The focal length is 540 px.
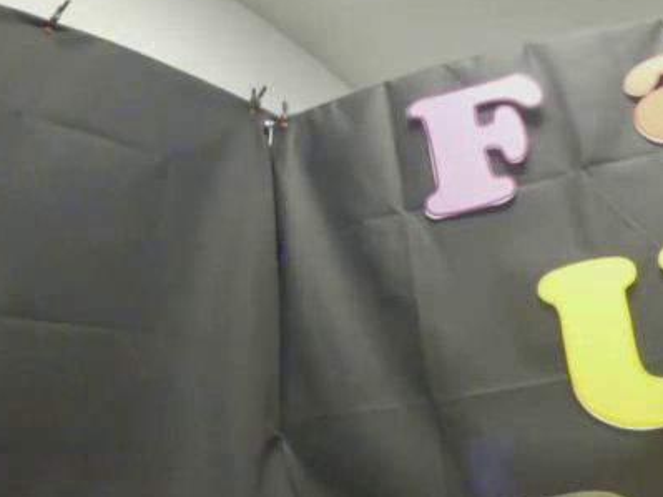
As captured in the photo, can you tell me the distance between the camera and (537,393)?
0.783 metres

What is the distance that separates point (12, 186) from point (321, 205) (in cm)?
68.7

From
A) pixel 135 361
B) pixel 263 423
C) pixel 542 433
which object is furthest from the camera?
pixel 263 423

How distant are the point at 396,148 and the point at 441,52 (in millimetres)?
2286

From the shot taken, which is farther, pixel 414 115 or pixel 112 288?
pixel 414 115

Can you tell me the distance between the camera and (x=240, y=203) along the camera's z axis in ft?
4.057

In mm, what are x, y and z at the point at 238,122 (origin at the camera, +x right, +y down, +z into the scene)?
(-255, -390, 1388)

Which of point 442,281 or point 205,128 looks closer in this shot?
point 442,281

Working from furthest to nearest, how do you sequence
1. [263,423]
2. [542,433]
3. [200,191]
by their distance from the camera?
[200,191] → [263,423] → [542,433]

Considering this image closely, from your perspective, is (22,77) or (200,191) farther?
(200,191)

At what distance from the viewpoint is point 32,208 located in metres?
0.811

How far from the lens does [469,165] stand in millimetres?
1060

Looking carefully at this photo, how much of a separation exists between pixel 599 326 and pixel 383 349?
0.408 meters

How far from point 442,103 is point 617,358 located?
2.470 feet

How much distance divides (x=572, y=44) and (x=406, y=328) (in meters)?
0.830

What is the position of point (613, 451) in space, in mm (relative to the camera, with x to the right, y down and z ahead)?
(428, 341, 668)

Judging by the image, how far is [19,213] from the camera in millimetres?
786

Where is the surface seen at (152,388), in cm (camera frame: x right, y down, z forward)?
(-31.1, 25.5, 83.7)

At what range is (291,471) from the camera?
38.00 inches

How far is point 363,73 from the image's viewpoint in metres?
3.532

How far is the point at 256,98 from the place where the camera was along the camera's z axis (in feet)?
5.007

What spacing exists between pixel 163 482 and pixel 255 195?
30.92 inches

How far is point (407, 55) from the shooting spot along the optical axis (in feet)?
10.589
